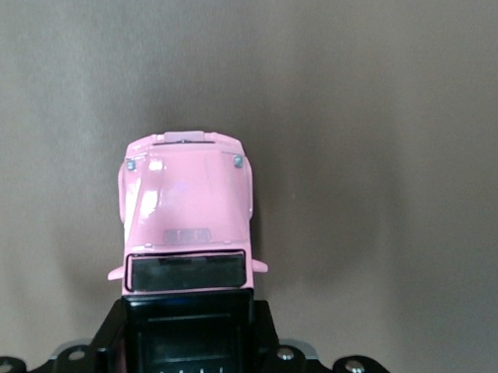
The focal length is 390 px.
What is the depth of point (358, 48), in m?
0.167
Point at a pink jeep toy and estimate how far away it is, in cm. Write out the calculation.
Location: (186, 200)
Endpoints: (180, 131), (188, 290)
Apparent span = sqrt((188 - 180)^2 + (290 - 131)^2) = 159 px
Physical span ≈ 5.9 cm
Depth = focal length * physical span / apparent span = 390 * 5.9 / 159 = 14.5 cm
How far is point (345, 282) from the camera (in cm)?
17.9
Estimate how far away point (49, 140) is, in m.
0.165
